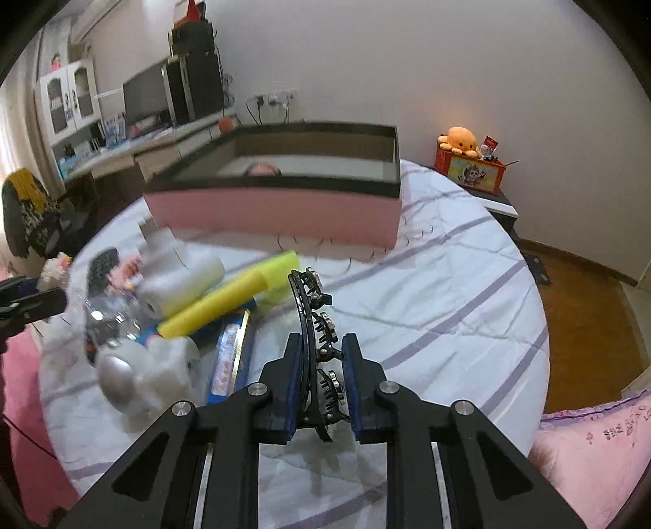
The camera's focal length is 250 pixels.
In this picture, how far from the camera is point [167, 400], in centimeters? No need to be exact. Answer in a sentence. The estimated depth of point [167, 400] from the camera is 9 centimetres.
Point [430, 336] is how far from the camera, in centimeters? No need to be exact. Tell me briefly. From the lens, point [430, 336] is about 14 centimetres away.
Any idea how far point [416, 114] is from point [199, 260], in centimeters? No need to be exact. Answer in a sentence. The direct distance between point [416, 114] and point [199, 260] works out to 128 centimetres.
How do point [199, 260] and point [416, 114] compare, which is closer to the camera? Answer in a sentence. Between point [199, 260] and point [416, 114], the one that comes first in depth is point [199, 260].
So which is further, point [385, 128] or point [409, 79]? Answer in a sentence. Looking at point [385, 128] and point [409, 79], the one further back is point [409, 79].
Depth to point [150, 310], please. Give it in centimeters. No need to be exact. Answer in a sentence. As far as I can tell, point [150, 310] is 14 centimetres from the camera.
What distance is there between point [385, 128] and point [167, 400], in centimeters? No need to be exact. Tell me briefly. Between point [385, 128] and point [167, 400], the distance is 41 centimetres.
